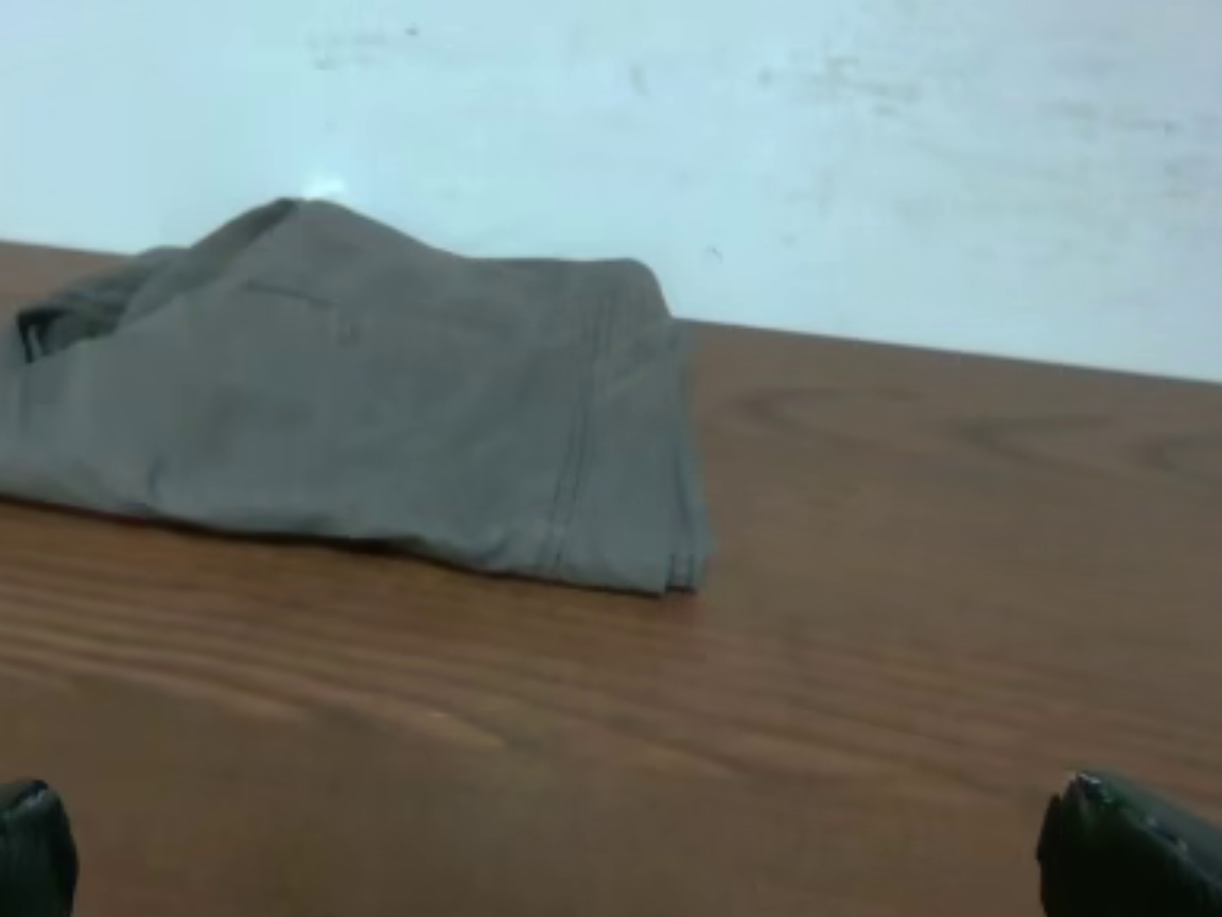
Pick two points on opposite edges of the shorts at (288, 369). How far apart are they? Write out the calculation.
Actual span ≈ 29.6 cm
Edge pixels: (5, 326), (691, 430)
Span in the image = √((691 − 5)² + (430 − 326)²) = 694 px
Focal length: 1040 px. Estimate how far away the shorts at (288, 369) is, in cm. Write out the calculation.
Distance from the camera = focal length × actual span / span in the image = 1040 × 29.6 / 694 = 44.4 cm
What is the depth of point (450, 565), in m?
0.392
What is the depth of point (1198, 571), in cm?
42.9
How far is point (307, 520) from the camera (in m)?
0.384
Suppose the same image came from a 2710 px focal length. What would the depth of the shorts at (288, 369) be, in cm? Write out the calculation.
Distance from the camera = focal length × actual span / span in the image = 2710 × 29.6 / 694 = 115.6 cm
